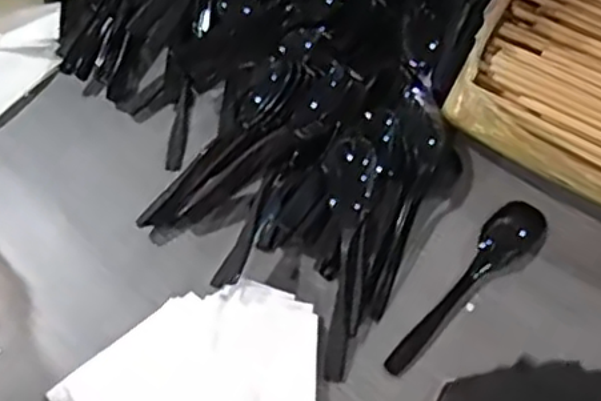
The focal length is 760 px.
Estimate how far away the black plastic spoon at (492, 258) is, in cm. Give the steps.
Opposite edges: (539, 209), (383, 365)
Physical size across the line of sight ~ 14.7 cm
Size in the image = sqrt((539 - 383)**2 + (365 - 209)**2) = 221 px
Distance = focal length * physical size / size in the image = 760 * 14.7 / 221 = 50.6 cm
